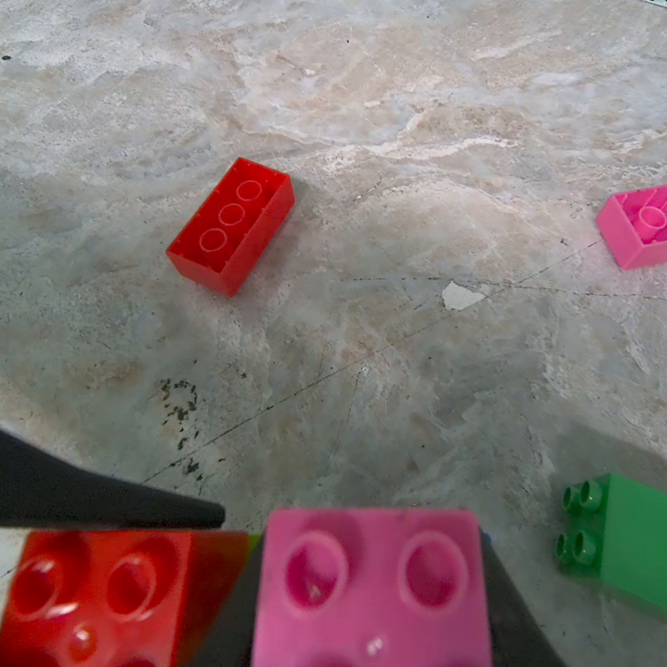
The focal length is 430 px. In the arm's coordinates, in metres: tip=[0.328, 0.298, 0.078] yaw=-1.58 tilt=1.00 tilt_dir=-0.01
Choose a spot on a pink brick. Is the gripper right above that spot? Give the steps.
Pink brick: at (372, 591)
Where the gripper would land: (365, 532)
Gap right in the picture ≈ 0.000 m
Gap up in the picture ≈ -0.008 m
Picture right, in the arm's axes = (cos(yaw), sin(yaw)) = (cos(-1.58), sin(-1.58)) = (-0.009, -1.000)
Picture up, in the arm's axes = (-sin(yaw), cos(yaw)) = (1.000, -0.009)
Move = gap right × picture right + gap up × picture up = 0.000 × (-0.009, -1.000) + (-0.008) × (1.000, -0.009) = (-0.008, 0.000) m
New position = tip + move = (0.328, 0.298) + (-0.008, 0.000) = (0.320, 0.298) m
Length of the move = √((-0.008)² + 0.000²) = 0.008 m
Lined up (within 0.02 m)? 0.008 < 0.02, so yes
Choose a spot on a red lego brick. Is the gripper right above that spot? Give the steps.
Red lego brick: at (112, 597)
Where the gripper would land: (365, 532)
Gap right in the picture ≈ -0.042 m
Gap up in the picture ≈ -0.010 m
Picture right, in the arm's axes = (cos(yaw), sin(yaw)) = (cos(-1.58), sin(-1.58)) = (-0.009, -1.000)
Picture up, in the arm's axes = (-sin(yaw), cos(yaw)) = (1.000, -0.009)
Move = gap right × picture right + gap up × picture up = -0.042 × (-0.009, -1.000) + (-0.010) × (1.000, -0.009) = (-0.010, 0.042) m
New position = tip + move = (0.328, 0.298) + (-0.010, 0.042) = (0.318, 0.340) m
Length of the move = √((-0.010)² + 0.042²) = 0.043 m
Lined up (within 0.02 m)? 0.043 ≥ 0.02, so no
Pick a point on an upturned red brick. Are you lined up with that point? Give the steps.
Upturned red brick: at (231, 226)
Where the gripper would land: (365, 532)
Gap right in the picture ≈ -0.064 m
Gap up in the picture ≈ 0.123 m
Picture right, in the arm's axes = (cos(yaw), sin(yaw)) = (cos(-1.58), sin(-1.58)) = (-0.009, -1.000)
Picture up, in the arm's axes = (-sin(yaw), cos(yaw)) = (1.000, -0.009)
Move = gap right × picture right + gap up × picture up = -0.064 × (-0.009, -1.000) + 0.123 × (1.000, -0.009) = (0.124, 0.063) m
New position = tip + move = (0.328, 0.298) + (0.124, 0.063) = (0.452, 0.361) m
Length of the move = √(0.124² + 0.063²) = 0.139 m
Lined up (within 0.02 m)? 0.139 ≥ 0.02, so no
